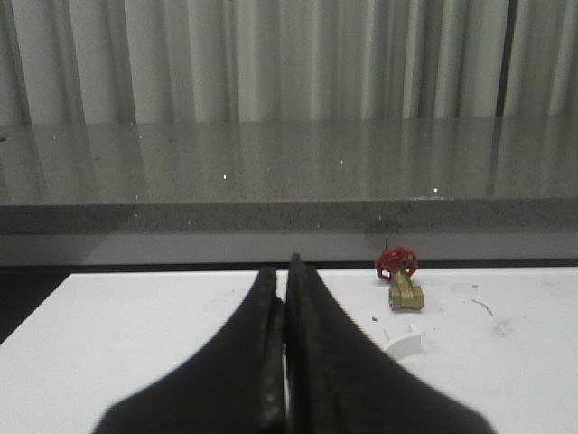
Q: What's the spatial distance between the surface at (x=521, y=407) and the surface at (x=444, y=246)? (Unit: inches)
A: 9.7
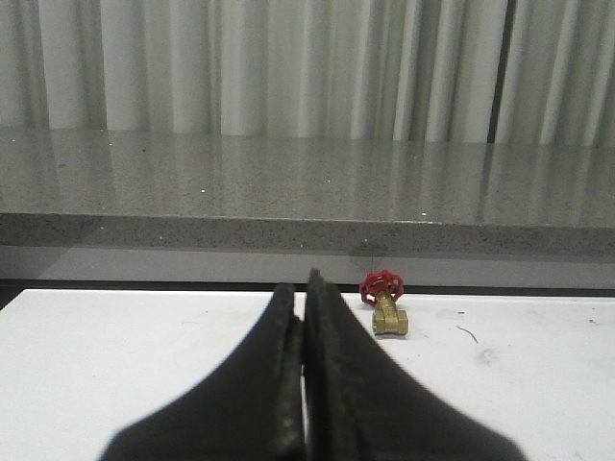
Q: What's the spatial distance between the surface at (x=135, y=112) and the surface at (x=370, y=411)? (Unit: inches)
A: 46.8
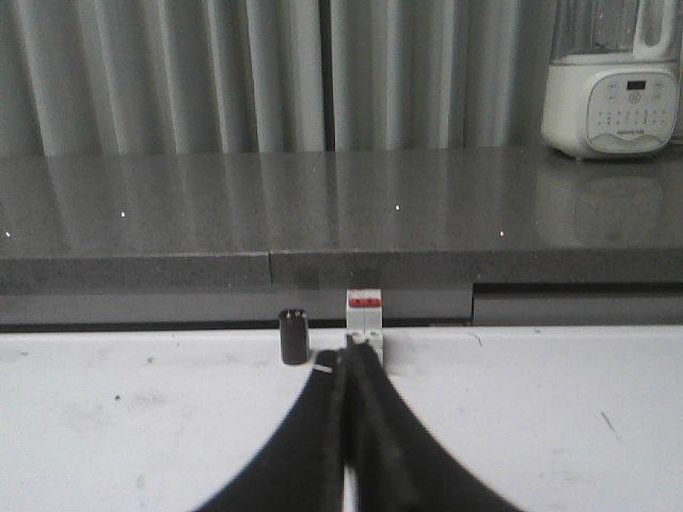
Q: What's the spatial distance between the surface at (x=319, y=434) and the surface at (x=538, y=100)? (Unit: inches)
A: 47.6
